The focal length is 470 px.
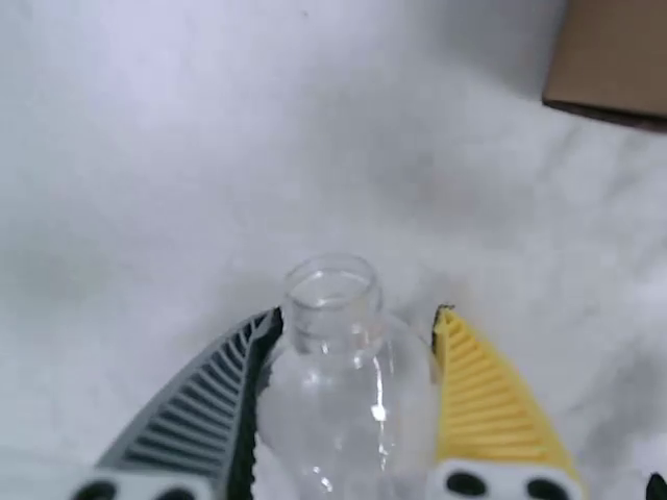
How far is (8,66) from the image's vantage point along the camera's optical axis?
0.398 feet

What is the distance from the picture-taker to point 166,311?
145 mm

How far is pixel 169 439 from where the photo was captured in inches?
4.25

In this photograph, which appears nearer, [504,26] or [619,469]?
[504,26]

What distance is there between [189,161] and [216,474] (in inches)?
3.14

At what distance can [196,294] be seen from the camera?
14.3 centimetres

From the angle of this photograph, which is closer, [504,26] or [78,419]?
[504,26]

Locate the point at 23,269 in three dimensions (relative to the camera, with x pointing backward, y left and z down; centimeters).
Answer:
(-14.2, 9.4, 0.5)

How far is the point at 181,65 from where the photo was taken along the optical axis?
4.81 inches

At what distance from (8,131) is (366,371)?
4.63 inches

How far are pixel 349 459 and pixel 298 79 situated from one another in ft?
0.327

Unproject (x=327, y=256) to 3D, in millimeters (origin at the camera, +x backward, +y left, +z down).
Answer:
(-137, 2, 1)

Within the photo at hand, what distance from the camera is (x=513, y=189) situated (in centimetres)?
13.0

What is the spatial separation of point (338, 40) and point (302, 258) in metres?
0.060

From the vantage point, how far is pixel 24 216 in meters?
0.136

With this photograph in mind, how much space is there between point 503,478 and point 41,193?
0.138 m

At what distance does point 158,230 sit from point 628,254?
0.136 meters

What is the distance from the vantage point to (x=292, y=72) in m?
0.122

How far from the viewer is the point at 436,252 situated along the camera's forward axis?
137mm

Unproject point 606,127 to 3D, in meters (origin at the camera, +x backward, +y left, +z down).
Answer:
(-0.124, -0.071, -0.033)
